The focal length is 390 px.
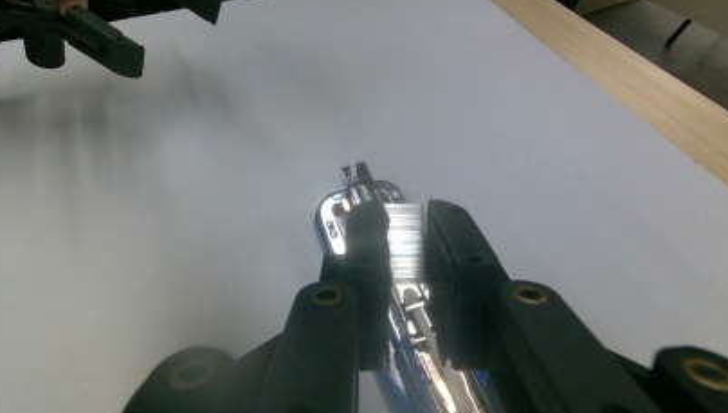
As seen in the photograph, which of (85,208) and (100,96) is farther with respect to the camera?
(100,96)

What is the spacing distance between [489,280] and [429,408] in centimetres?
11.6

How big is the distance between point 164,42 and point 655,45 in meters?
1.587

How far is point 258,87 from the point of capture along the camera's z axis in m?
0.344

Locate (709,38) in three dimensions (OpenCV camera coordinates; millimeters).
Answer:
(1178, -572, 1317)

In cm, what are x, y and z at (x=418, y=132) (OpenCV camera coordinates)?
(4.2, -5.6, 29.8)

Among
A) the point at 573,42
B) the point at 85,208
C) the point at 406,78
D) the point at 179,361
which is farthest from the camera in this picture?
the point at 573,42

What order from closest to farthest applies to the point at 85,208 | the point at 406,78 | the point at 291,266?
the point at 291,266
the point at 85,208
the point at 406,78

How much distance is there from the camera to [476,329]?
0.076 meters

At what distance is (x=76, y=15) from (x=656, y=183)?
36.4 centimetres

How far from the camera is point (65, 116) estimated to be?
0.332 meters

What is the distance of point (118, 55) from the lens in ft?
0.712

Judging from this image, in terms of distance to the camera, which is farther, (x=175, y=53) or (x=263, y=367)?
(x=175, y=53)

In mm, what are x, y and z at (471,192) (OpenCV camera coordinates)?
(72, -10, 260)

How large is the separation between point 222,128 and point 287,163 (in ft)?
0.229

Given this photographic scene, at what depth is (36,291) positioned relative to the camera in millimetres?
231

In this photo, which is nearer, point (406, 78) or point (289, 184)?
point (289, 184)

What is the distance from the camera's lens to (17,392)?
0.196 meters

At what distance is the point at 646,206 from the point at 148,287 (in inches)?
12.18

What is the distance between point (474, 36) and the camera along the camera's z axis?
378 millimetres

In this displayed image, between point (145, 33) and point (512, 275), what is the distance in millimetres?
429

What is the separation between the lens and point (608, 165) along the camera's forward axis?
26.8 centimetres

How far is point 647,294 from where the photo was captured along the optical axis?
8.25 inches
